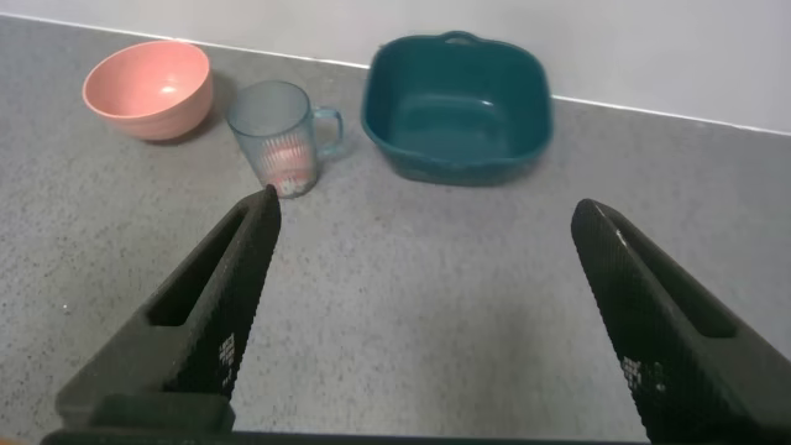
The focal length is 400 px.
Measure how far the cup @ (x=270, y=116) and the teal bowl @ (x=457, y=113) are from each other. 0.253 m
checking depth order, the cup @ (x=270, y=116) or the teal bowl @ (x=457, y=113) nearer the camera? The cup
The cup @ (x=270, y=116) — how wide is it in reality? 0.107 m
